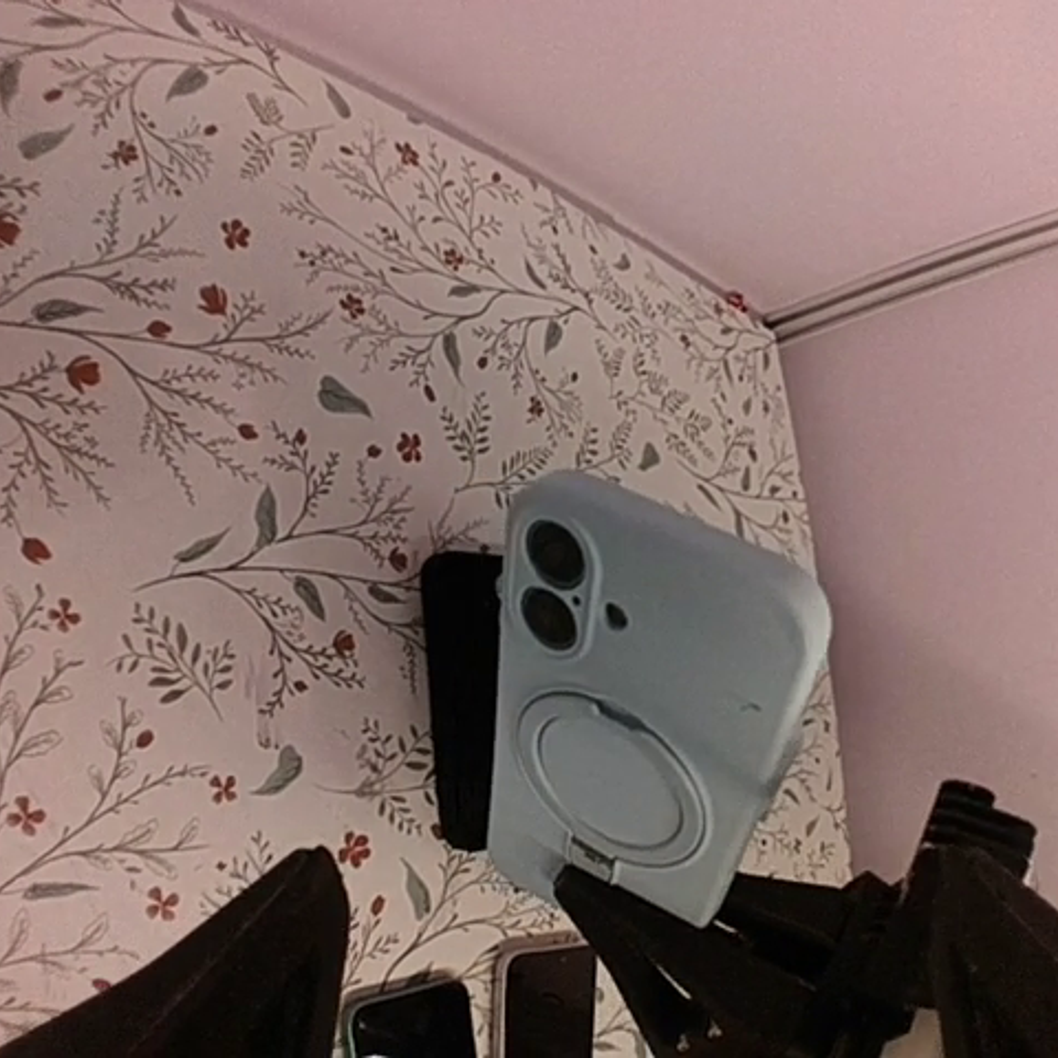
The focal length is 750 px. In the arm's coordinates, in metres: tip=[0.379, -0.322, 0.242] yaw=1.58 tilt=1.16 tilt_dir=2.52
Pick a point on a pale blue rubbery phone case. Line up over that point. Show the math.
Pale blue rubbery phone case: at (644, 739)
Where the gripper would land: (127, 801)
Error right in the picture ≈ 0.053 m
Error up in the picture ≈ 0.030 m
Picture right, in the arm's axes = (cos(yaw), sin(yaw)) = (cos(1.58), sin(1.58)) = (-0.009, 1.000)
Picture up, in the arm's axes = (-sin(yaw), cos(yaw)) = (-1.000, -0.009)
Move = error right × picture right + error up × picture up = 0.053 × (-0.009, 1.000) + 0.030 × (-1.000, -0.009) = (-0.030, 0.053) m
Target = tip + move = (0.379, -0.322) + (-0.030, 0.053) = (0.349, -0.269) m
Distance to move = √((-0.030)² + 0.053²) = 0.061 m
Lined up before the move (within 0.02 m)? 0.061 ≥ 0.02, so no
